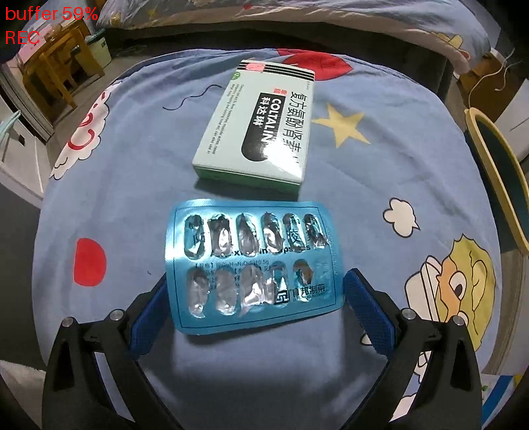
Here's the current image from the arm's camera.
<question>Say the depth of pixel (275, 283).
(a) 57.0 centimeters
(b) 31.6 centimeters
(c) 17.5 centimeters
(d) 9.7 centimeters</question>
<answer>d</answer>
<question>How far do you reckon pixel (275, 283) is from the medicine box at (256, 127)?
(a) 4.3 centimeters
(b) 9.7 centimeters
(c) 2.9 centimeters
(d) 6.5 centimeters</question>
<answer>b</answer>
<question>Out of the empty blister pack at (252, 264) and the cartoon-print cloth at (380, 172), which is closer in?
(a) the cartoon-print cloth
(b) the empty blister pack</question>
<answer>b</answer>
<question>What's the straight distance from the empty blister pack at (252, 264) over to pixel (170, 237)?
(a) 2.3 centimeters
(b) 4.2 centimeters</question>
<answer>b</answer>
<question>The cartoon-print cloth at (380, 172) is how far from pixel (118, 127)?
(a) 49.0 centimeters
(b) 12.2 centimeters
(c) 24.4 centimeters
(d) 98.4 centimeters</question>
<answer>c</answer>
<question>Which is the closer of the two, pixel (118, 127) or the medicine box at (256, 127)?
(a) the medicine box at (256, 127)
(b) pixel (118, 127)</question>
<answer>a</answer>
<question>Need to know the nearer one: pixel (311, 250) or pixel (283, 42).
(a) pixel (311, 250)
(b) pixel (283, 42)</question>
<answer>a</answer>
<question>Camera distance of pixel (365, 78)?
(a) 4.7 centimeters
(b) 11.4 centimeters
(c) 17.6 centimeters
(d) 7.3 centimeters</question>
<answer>c</answer>
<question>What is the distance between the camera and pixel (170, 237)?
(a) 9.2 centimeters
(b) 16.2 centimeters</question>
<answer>a</answer>
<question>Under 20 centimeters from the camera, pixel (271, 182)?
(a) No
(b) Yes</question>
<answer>b</answer>
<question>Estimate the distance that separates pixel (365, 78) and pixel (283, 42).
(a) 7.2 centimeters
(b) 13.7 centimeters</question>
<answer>b</answer>
